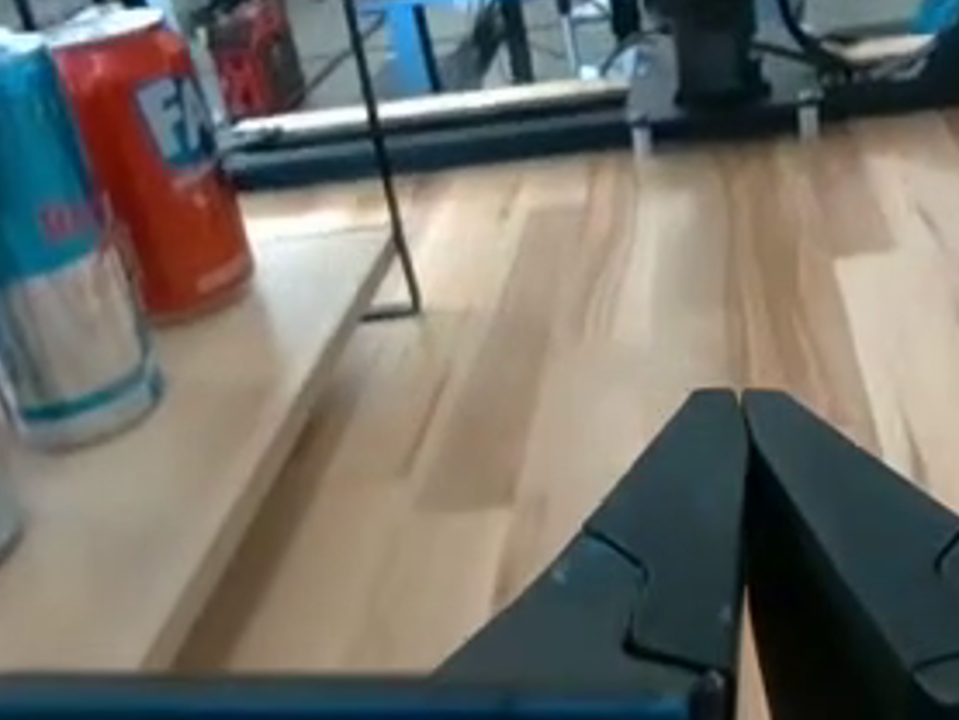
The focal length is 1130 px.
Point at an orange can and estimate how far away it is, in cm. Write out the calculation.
Location: (122, 53)
Edge pixels: (106, 12), (210, 306)
Apparent span = √((210 - 106)² + (306 - 12)²) = 312 px
Real span ≈ 12.5 cm
Depth = focal length · real span / apparent span = 1130 · 12.5 / 312 = 45.3 cm
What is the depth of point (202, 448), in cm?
37.9
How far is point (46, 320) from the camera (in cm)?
37.1
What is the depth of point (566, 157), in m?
0.74
